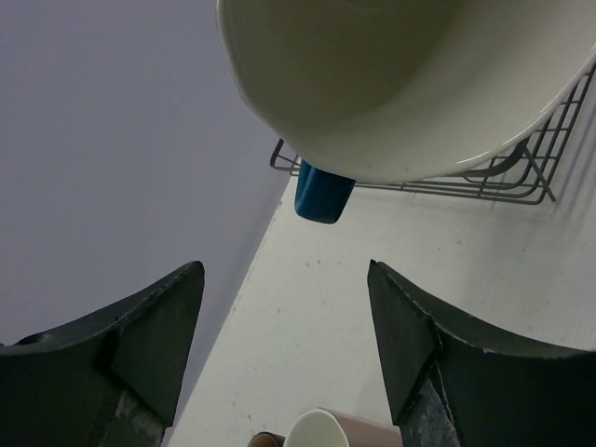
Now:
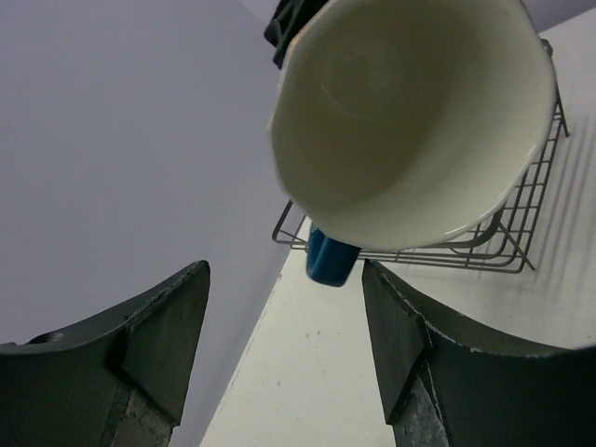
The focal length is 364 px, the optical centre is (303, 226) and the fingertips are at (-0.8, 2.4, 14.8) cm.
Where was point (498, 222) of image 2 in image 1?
[524, 146]
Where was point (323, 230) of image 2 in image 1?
[306, 159]
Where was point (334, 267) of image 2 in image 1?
[324, 202]
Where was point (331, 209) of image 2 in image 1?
[313, 128]
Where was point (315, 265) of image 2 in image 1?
[300, 201]
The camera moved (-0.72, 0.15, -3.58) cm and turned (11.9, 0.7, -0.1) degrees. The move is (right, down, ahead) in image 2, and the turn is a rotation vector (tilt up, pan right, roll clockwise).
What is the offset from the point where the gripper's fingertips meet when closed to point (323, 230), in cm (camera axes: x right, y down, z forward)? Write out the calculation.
Same point in image 1: (306, 159)
Lens distortion: small
Corrected for the turn = (306, 159) rotated by (-11.9, -0.7, 0.1) degrees = (302, 235)
Disparity in x = 302 - 323 = -21 px
Pixels from centre = 302 - 303 = -1 px
Depth = (focal length * move right - pixels from centre * move ahead) / disparity = (364 * (-0.72) - (-1) * (-3.58)) / (-21) = (-262.08 - 3.58) / (-21) = -265.66 / (-21) = 12.7 cm
Right of the camera = (x - centre x) * depth / focal length = (323 - 303) * 12.7 / 364 = 0.7 cm
Down from the camera = (y - centre y) * depth / focal length = (230 - 226) * 12.7 / 364 = 0.1 cm
From the fingertips = (right, down, depth) - fingertips = (0.7, 0.1, 12.7) - (-0.8, 2.4, 14.8) = (1.5, -2.3, -2.1) cm
Between the fingers? no
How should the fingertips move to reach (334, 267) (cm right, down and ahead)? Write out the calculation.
Same point in image 1: (324, 202)
Lens distortion: small
Corrected for the turn = (324, 202) rotated by (-11.9, -0.7, 0.1) degrees = (320, 278)
Disparity in x = 320 - 334 = -14 px
Pixels from centre = 320 - 303 = 17 px
Depth = (focal length * move right - pixels from centre * move ahead) / disparity = (364 * (-0.72) - 17 * (-3.58)) / (-14) = (-262.08 - (-60.86)) / (-14) = -201.22 / (-14) = 14.4 cm
Right of the camera = (x - centre x) * depth / focal length = (334 - 303) * 14.4 / 364 = 1.2 cm
Down from the camera = (y - centre y) * depth / focal length = (267 - 226) * 14.4 / 364 = 1.6 cm
From the fingertips = (right, down, depth) - fingertips = (1.2, 1.6, 14.4) - (-0.8, 2.4, 14.8) = (2.0, -0.8, -0.4) cm
Between the fingers? maybe
